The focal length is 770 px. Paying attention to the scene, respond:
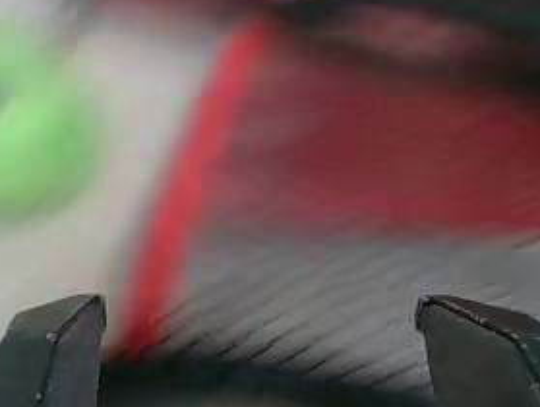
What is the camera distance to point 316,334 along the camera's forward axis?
14.9 cm

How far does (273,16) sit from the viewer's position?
0.735 feet

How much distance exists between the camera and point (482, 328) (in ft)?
0.294

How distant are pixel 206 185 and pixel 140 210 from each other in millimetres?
18

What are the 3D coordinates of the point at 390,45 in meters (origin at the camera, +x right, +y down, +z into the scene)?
(0.032, -0.042, 0.214)

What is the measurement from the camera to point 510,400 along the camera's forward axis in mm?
80

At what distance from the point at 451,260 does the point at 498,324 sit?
0.081 metres

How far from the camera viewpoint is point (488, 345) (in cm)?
8.8

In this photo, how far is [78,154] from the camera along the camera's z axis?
190 mm

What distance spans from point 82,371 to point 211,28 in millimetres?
167

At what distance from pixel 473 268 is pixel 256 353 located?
5.3 cm

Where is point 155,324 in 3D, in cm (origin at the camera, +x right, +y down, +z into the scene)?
(-2.3, 2.4, 15.1)

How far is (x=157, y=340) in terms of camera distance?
5.82 inches

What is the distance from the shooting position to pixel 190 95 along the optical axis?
217mm

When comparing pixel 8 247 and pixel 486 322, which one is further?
pixel 8 247

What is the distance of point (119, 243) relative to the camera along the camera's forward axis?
7.07 inches

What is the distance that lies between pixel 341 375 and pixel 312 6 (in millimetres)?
121

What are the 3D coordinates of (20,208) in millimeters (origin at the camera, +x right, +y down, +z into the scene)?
(-61, 1, 183)

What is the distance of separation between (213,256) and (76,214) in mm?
42
